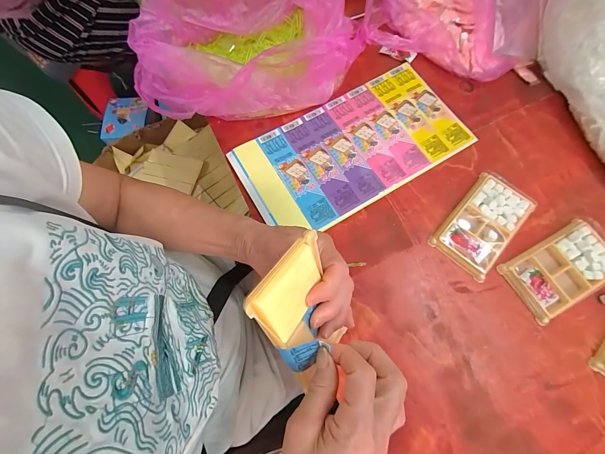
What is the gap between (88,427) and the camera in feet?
0.565

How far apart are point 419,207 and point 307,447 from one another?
0.318 meters

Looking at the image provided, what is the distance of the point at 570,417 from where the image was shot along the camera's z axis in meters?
0.313

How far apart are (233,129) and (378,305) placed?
13.22 inches

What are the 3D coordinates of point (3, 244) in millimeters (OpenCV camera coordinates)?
(-162, 9, 153)

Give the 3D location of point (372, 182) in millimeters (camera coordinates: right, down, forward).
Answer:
(101, -63, 408)

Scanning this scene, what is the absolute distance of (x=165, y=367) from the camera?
0.824 ft

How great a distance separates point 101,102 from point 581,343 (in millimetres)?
1519

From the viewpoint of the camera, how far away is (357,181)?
0.409m

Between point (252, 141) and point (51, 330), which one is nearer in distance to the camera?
point (51, 330)

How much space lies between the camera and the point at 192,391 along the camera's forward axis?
0.270 meters

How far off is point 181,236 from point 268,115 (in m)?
0.240

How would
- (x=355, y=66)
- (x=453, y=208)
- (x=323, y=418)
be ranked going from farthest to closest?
1. (x=355, y=66)
2. (x=453, y=208)
3. (x=323, y=418)

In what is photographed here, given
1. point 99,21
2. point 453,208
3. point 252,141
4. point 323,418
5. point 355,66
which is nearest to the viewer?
point 323,418

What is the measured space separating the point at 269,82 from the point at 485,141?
33.7cm

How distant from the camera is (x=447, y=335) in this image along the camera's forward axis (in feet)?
1.122

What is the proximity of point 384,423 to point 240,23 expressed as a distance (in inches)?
21.92

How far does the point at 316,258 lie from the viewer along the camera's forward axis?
0.233 meters

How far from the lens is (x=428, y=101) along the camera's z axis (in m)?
0.453

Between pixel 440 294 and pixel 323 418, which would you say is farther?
pixel 440 294

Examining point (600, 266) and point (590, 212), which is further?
point (590, 212)

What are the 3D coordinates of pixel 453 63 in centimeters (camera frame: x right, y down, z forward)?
(24.6, -26.5, 46.0)

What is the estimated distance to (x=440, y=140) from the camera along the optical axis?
0.431 metres
